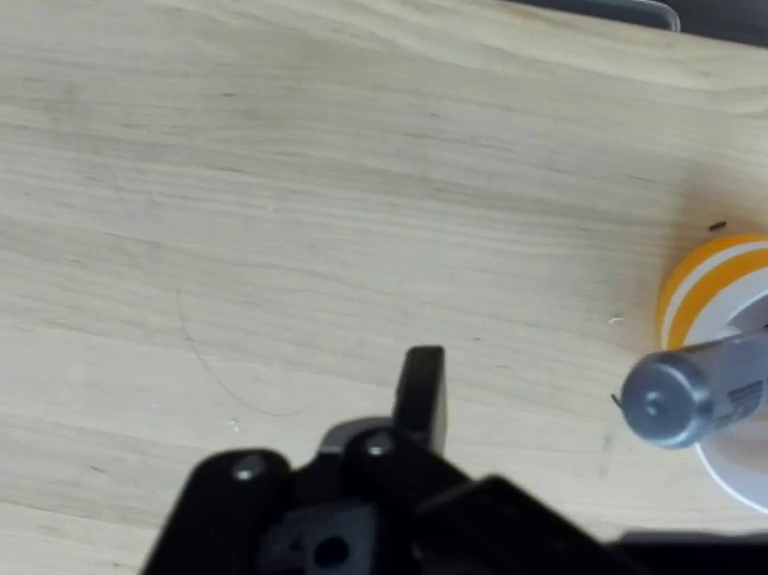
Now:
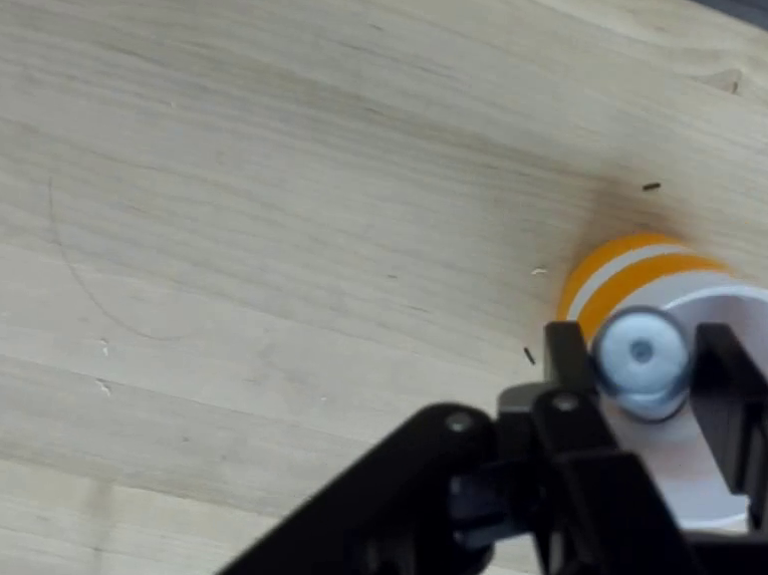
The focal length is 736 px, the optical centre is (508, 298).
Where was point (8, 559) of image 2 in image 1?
out of view
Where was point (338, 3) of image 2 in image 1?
[400, 99]
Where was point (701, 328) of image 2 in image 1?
moved
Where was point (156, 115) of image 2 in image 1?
[256, 220]
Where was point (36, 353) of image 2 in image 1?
[179, 436]
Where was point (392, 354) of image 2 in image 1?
[484, 411]
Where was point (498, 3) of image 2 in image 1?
[544, 76]
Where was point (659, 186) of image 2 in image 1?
[725, 224]
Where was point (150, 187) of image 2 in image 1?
[257, 282]
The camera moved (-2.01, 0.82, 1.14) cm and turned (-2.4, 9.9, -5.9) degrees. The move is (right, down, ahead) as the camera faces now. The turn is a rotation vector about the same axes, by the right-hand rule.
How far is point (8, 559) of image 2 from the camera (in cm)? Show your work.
Same point in image 1: out of view, so can't triangulate
Depth by eye ~ 29.0 cm
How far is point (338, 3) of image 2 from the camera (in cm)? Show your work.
Same point in image 1: (400, 99)
Lens distortion: small
Corrected for the turn = (400, 99) rotated by (2.4, -9.9, 5.9) degrees = (288, 39)
Disparity in x = 288 - 338 = -50 px
Pixels from centre = 288 - 508 = -220 px
Depth = (focal length * move right - pixels from centre * move ahead) / disparity = (736 * (-2.01) - (-220) * 1.14) / (-50) = (-1479.36 - (-250.8)) / (-50) = -1228.56 / (-50) = 24.6 cm
